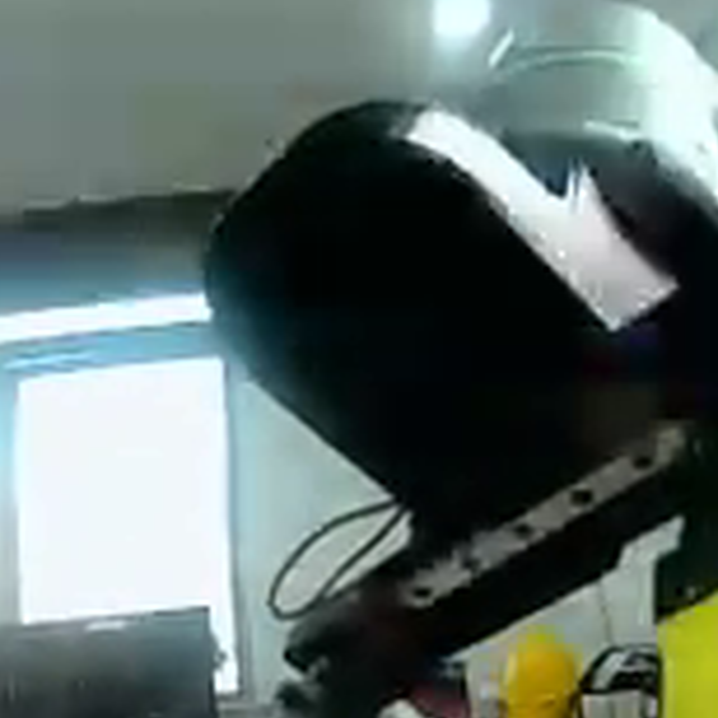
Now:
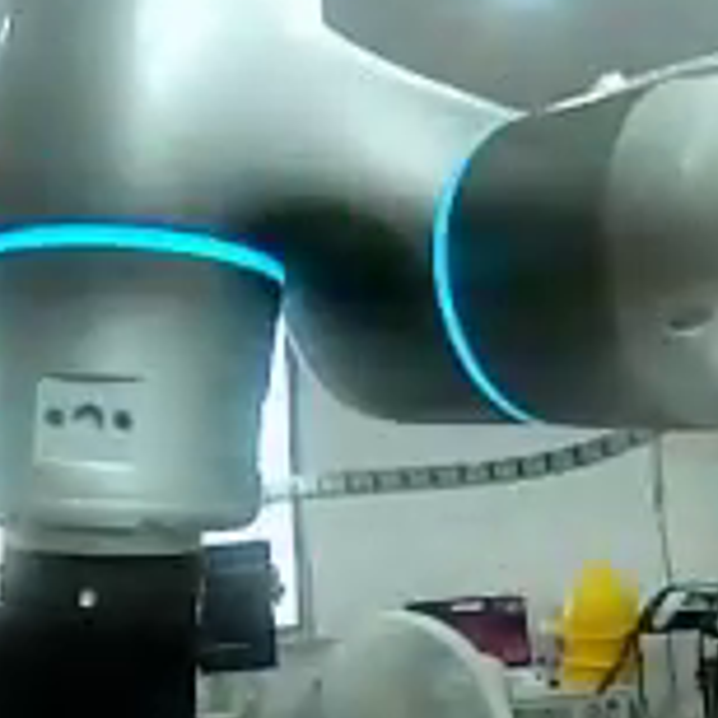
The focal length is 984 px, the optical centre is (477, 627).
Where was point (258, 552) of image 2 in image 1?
[200, 618]
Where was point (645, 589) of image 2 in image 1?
[586, 651]
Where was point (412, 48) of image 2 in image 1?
hidden
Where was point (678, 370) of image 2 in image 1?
moved
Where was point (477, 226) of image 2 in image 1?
moved
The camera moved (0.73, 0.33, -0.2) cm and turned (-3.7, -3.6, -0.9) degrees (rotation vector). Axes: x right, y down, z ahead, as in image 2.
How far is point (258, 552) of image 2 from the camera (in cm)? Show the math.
In image 1: (200, 618)
Lens distortion: too large to triangulate
Estimated depth ≈ 244.7 cm
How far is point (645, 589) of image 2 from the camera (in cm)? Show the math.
In image 1: (586, 651)
Lens distortion: small
Corrected for the turn = (586, 651) rotated by (3.7, 3.6, 0.9) degrees = (649, 590)
Disparity in x = 649 − 645 = 4 px, too small to triangulate
Estimated depth ≈ 283.8 cm
